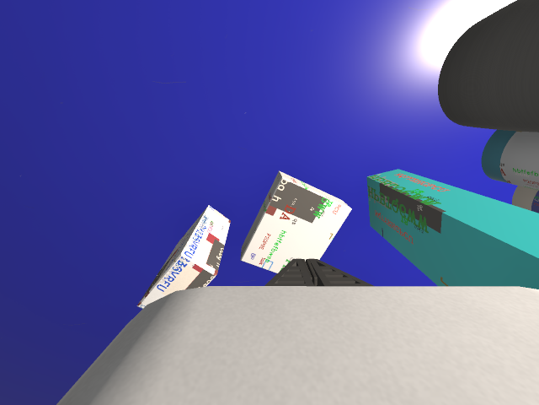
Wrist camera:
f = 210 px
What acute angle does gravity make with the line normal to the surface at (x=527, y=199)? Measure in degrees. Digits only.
90
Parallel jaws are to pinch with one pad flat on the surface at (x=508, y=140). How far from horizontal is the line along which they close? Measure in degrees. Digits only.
1
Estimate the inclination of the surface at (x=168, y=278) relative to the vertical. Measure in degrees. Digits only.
89
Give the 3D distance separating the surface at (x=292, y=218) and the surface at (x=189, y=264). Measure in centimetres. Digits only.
8
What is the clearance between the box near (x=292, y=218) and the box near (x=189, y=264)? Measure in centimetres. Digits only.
2
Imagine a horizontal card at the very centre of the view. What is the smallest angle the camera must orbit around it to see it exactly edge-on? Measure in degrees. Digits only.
69
